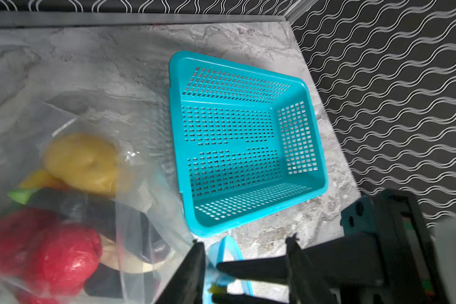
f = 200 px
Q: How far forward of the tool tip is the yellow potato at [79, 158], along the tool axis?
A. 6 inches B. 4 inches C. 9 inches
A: A. 6 inches
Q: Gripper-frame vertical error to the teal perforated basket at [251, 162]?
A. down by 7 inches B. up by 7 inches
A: A. down by 7 inches
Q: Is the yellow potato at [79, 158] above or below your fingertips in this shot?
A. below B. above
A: B. above
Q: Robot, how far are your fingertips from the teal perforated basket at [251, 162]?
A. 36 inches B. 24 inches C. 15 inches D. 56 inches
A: C. 15 inches
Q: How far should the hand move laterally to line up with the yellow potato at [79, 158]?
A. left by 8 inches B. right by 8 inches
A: A. left by 8 inches
